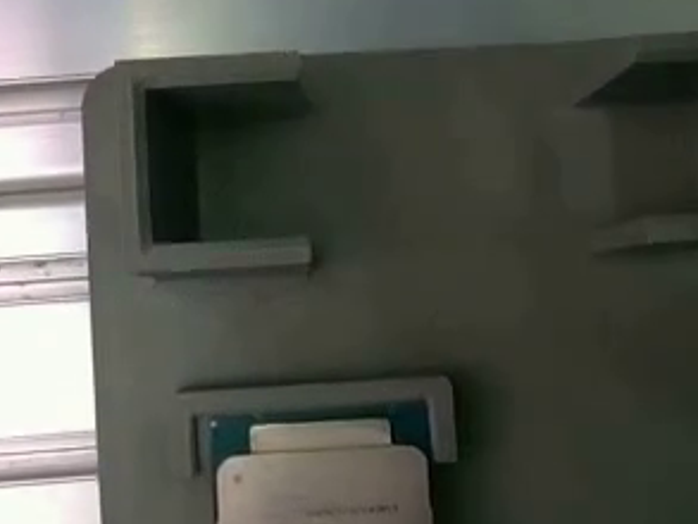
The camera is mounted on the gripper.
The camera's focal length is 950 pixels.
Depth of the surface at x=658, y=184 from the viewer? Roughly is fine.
About 8 inches from the camera.

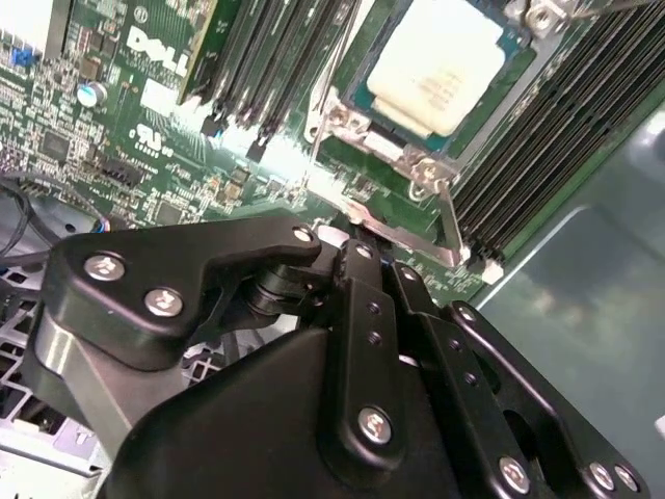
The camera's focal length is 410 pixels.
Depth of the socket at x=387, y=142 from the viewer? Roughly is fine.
About 7 inches from the camera.

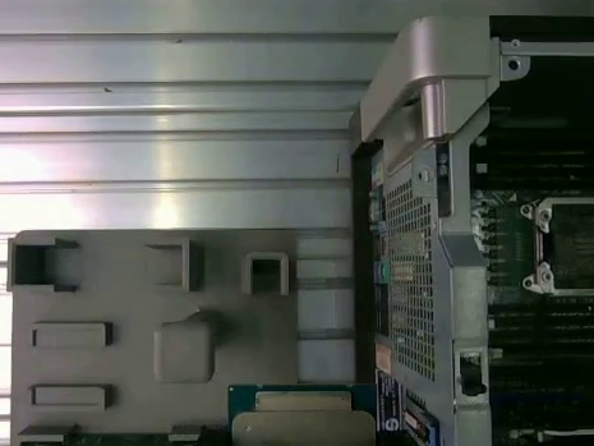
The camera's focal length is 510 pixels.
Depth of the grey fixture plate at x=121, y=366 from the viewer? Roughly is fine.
About 15 inches from the camera.

